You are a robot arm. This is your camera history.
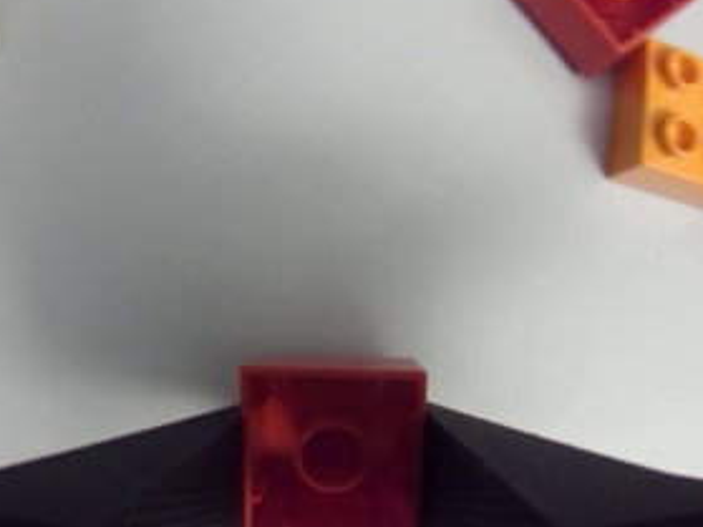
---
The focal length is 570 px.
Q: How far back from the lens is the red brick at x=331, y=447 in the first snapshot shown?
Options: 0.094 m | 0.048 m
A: 0.094 m
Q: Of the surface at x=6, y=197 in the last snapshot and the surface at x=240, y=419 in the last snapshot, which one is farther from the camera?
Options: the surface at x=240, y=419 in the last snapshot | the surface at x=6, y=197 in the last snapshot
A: the surface at x=6, y=197 in the last snapshot
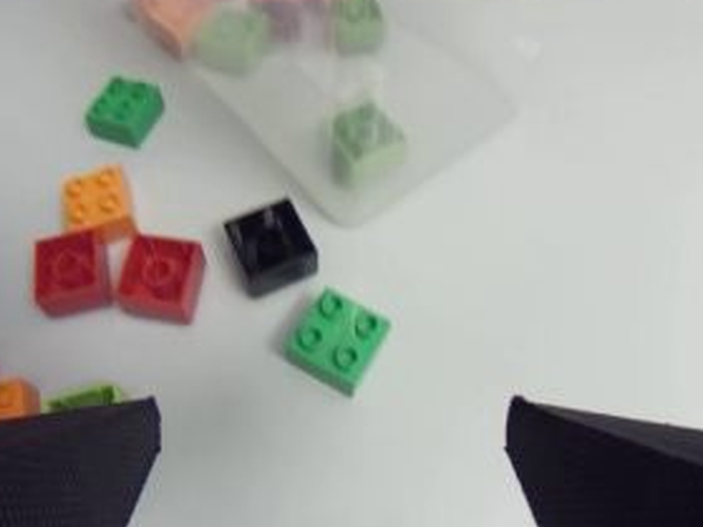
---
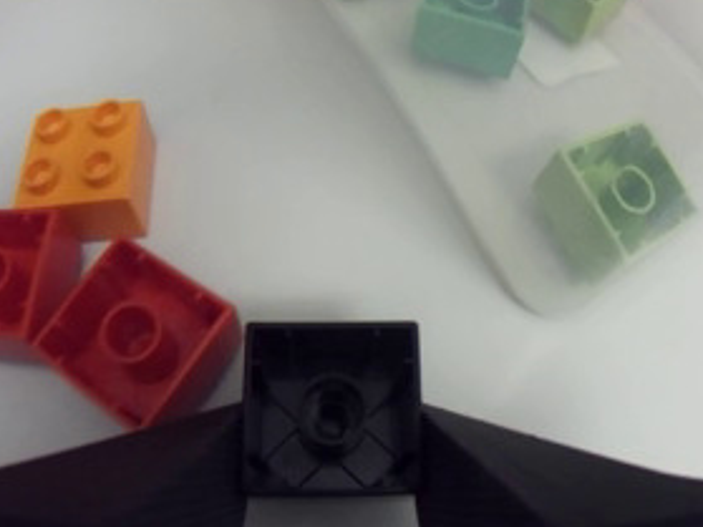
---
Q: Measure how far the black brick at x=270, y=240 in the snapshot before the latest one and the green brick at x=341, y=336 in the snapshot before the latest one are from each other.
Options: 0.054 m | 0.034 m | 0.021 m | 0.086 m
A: 0.054 m
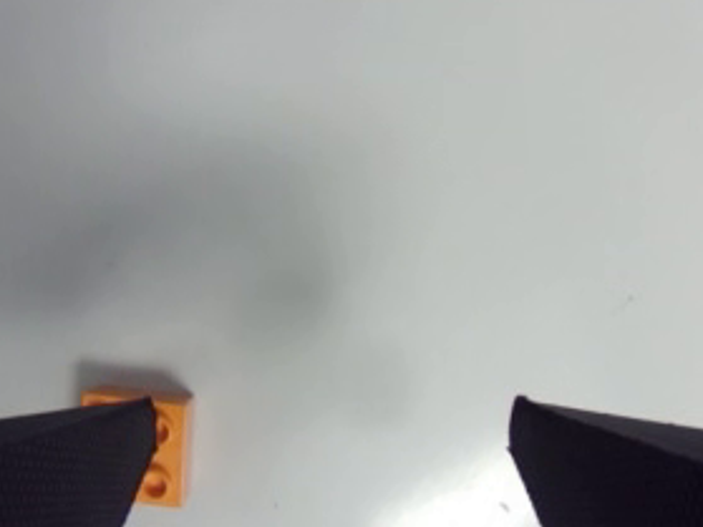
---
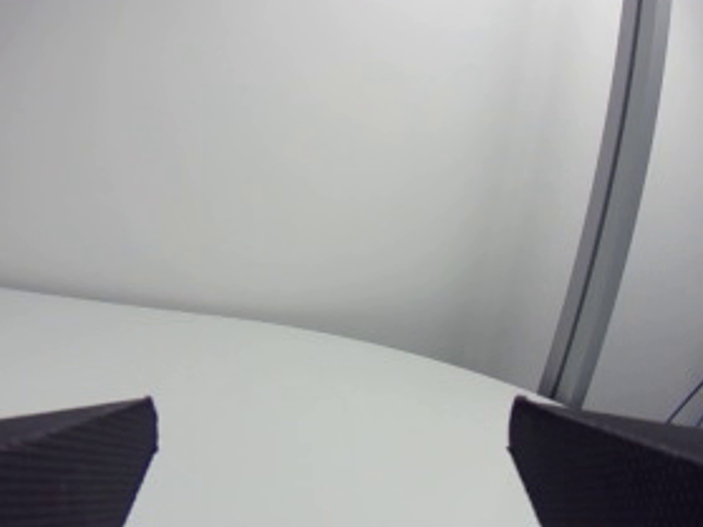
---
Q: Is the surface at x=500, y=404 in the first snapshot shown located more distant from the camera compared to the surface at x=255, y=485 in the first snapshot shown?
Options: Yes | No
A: Yes
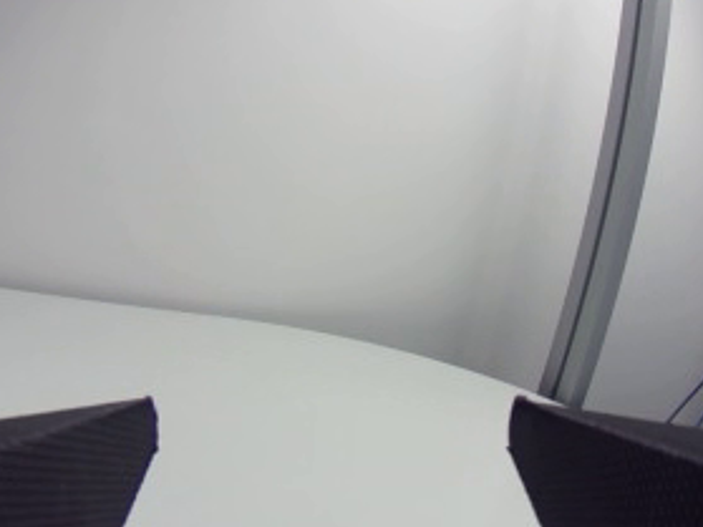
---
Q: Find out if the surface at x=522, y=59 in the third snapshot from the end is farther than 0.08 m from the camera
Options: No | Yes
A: Yes
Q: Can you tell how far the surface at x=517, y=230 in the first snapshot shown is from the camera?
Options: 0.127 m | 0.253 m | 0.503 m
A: 0.127 m
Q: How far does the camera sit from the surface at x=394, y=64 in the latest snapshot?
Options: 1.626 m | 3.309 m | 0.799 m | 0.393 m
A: 0.799 m
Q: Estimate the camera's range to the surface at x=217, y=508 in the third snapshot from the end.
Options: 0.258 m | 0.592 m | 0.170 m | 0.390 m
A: 0.170 m
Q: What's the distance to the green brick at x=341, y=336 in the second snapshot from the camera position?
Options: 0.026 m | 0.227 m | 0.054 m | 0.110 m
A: 0.227 m
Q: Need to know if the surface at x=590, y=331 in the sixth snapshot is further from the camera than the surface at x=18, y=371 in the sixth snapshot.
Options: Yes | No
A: Yes
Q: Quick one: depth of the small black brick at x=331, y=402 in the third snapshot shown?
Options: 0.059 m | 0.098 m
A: 0.098 m
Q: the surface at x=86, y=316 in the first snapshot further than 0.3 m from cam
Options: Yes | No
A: No
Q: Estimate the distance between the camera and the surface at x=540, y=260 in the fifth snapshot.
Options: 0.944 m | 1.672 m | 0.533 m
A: 0.944 m
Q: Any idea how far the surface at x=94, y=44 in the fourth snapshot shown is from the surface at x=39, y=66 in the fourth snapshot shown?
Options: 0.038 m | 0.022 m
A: 0.022 m
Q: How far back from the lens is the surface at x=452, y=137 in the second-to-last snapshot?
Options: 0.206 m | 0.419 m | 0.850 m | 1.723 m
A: 0.850 m
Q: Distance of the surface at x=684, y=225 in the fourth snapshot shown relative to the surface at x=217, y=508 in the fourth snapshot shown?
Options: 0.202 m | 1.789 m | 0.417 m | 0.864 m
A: 0.202 m
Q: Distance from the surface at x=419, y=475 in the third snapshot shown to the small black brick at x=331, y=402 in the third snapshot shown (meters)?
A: 0.020 m
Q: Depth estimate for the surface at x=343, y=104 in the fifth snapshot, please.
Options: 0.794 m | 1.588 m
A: 0.794 m
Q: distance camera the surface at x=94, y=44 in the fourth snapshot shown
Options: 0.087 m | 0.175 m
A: 0.175 m
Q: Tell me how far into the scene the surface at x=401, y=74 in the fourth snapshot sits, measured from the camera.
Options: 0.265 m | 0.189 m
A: 0.189 m
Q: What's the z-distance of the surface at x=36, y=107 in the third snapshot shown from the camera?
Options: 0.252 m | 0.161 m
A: 0.161 m
